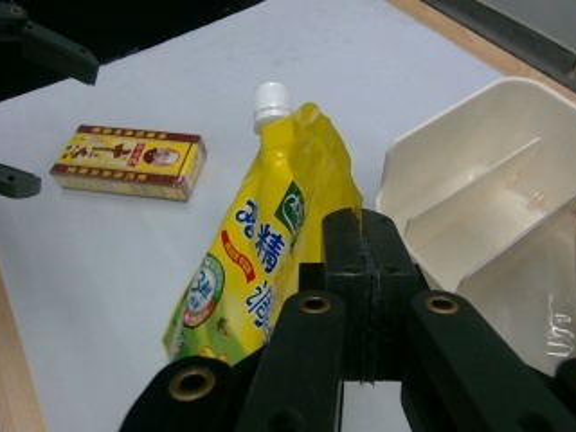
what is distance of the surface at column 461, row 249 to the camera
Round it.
29 centimetres
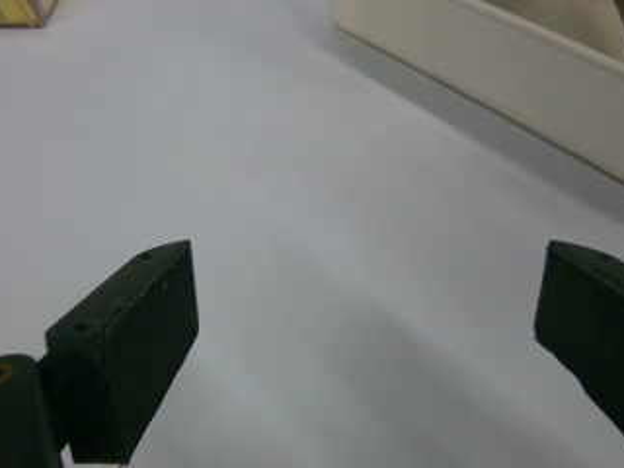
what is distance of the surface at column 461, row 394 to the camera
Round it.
13 centimetres
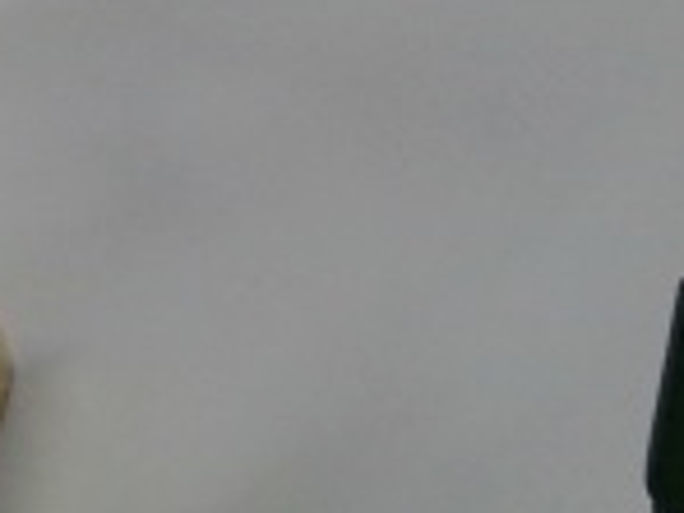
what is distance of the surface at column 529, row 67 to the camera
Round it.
24 centimetres
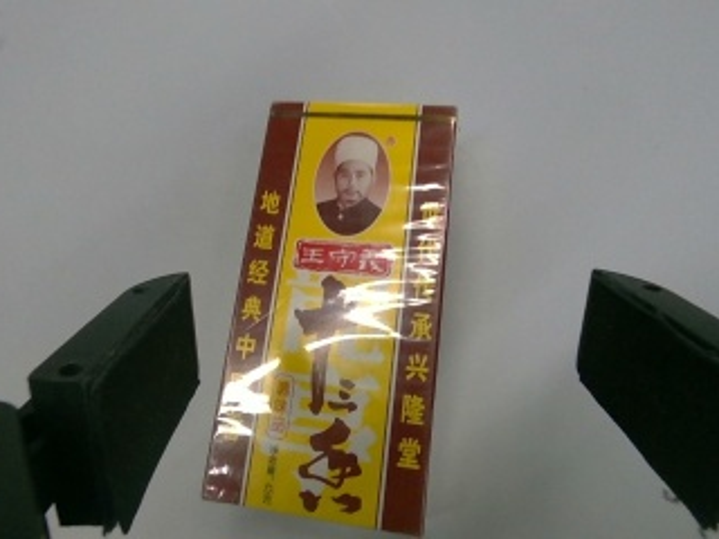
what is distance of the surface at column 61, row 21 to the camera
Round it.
20 centimetres
